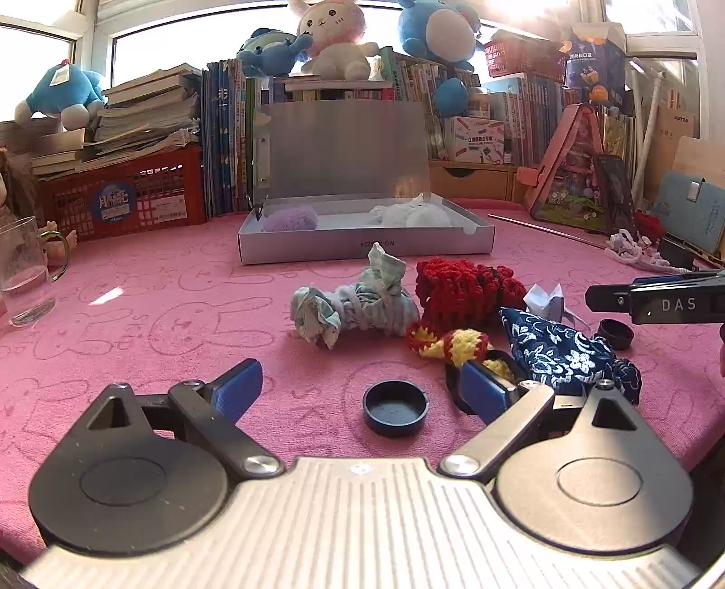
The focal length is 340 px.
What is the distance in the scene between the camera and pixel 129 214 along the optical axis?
51.0 centimetres

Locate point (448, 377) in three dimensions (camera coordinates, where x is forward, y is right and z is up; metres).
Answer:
(0.188, 0.050, -0.054)

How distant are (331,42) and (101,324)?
2.159 feet

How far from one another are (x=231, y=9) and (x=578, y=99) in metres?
0.89

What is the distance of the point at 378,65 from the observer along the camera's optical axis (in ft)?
2.00

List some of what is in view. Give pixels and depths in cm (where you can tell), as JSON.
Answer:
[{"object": "white plush", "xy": [410, 214], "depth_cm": 42.0}, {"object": "purple pom", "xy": [289, 218], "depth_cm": 41.0}, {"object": "shared open box", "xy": [366, 246]}]

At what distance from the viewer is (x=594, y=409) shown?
7.2 centimetres

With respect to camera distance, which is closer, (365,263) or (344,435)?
(344,435)

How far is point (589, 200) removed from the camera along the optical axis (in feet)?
1.74

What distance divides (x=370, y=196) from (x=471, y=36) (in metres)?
0.48

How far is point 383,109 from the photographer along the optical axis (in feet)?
1.85

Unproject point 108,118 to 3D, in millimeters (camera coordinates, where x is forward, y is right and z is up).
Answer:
(432, -462, 304)

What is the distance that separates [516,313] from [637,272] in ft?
1.09

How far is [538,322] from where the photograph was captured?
17.8 centimetres

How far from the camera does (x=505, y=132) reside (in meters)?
0.64

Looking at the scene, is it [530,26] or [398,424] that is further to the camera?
[530,26]

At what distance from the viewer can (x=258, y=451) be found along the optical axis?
64 millimetres

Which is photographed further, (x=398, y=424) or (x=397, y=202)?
(x=397, y=202)
